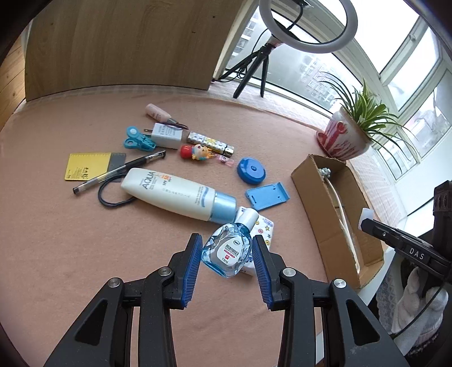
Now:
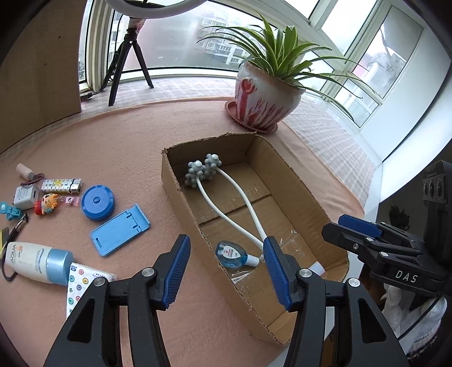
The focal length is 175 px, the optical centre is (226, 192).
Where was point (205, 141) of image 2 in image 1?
[325, 158]
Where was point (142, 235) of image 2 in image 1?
[282, 204]
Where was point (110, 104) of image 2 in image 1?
[234, 97]
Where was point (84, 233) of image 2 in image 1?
[238, 189]
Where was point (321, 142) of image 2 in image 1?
[368, 183]
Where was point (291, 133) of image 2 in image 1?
[353, 170]
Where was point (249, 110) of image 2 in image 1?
[336, 145]
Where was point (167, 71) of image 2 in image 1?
[270, 87]
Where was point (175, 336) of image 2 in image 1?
hidden
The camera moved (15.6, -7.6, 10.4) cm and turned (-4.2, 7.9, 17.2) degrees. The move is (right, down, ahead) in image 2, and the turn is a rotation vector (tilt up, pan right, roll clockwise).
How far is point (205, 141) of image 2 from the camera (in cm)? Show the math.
In image 1: (325, 158)
Lens distortion: too large to triangulate
Estimated depth ≈ 22.7 cm
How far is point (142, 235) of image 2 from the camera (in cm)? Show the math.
In image 1: (282, 204)
Lens distortion: too large to triangulate
Estimated depth ≈ 19.3 cm
